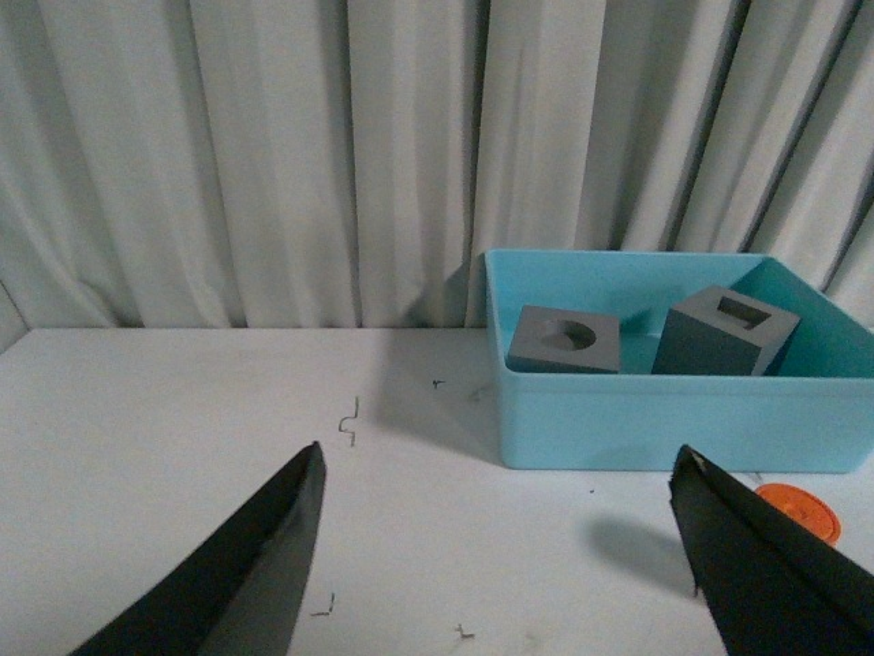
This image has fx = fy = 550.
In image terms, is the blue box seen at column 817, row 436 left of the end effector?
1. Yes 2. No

2. No

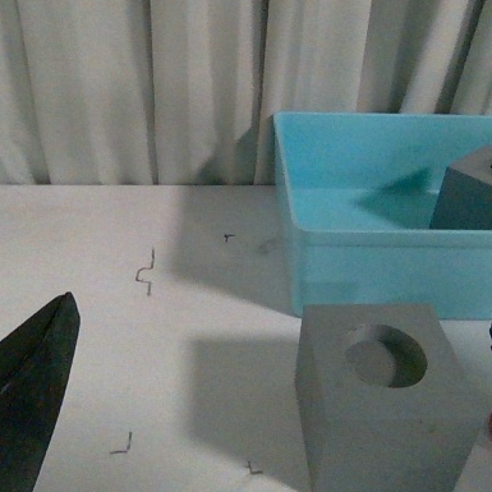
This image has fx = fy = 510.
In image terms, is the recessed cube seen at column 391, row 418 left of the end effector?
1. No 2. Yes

1. No

